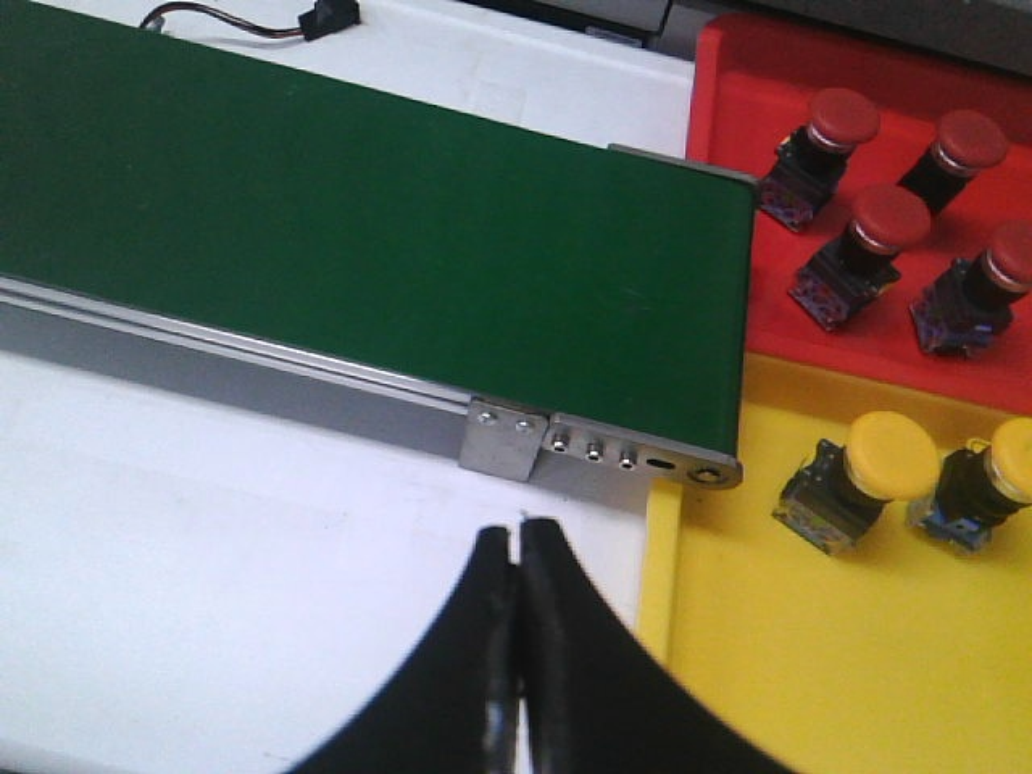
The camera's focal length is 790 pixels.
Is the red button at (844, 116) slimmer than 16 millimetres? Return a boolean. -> False
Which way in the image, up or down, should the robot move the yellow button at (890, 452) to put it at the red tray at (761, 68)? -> Up
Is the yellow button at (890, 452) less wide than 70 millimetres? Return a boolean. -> True
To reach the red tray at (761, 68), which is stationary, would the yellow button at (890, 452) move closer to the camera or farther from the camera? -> Farther
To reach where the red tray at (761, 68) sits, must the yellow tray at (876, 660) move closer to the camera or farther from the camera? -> Farther
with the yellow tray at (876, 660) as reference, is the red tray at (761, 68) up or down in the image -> Up
